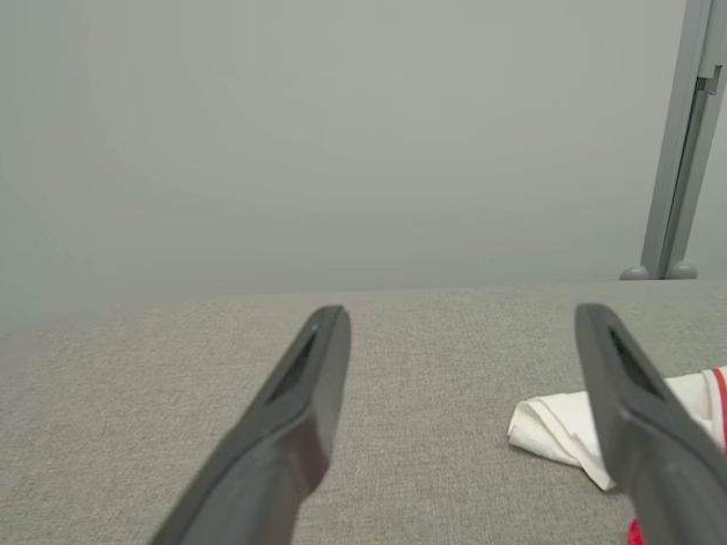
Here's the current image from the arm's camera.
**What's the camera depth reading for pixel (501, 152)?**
Somewhere near 26.4 in.

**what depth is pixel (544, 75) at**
Roughly 24.7 in from the viewpoint.

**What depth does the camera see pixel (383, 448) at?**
Around 11.3 in.

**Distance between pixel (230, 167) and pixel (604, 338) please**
They're about 26.1 in apart.

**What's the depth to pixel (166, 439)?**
Looks like 12.5 in.

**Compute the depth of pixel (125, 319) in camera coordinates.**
Its depth is about 17.8 in.

